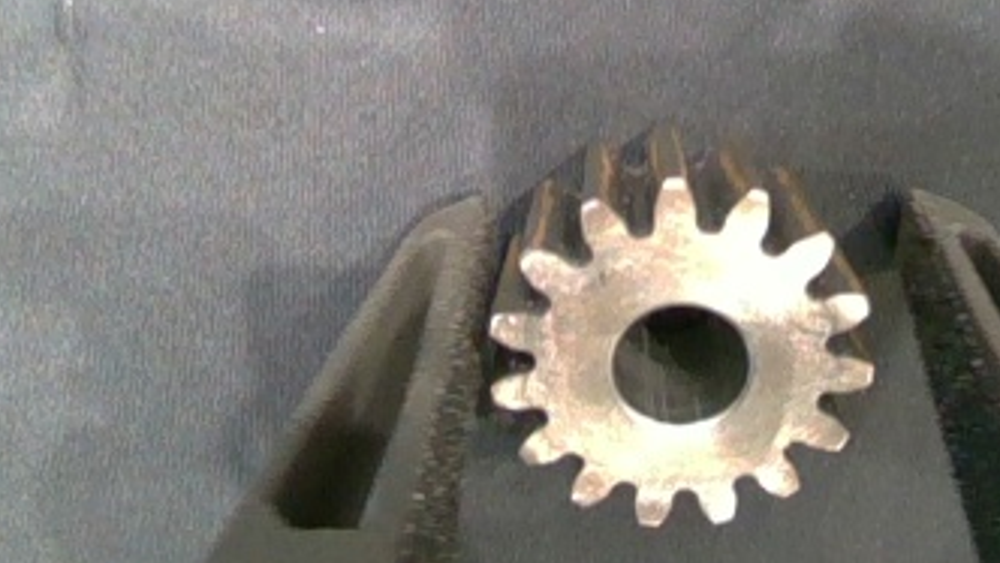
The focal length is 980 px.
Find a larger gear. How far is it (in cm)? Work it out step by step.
Pixel: (618, 317)
Opposite edges: (503, 272), (834, 394)
Size in the image = sqrt((834 - 503)**2 + (394 - 272)**2) = 353 px
Actual size ~ 3.8 cm
Distance from the camera = focal length * actual size / size in the image = 980 * 3.8 / 353 = 10.5 cm
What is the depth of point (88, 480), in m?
0.14
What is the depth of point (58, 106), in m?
0.12
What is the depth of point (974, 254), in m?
0.11
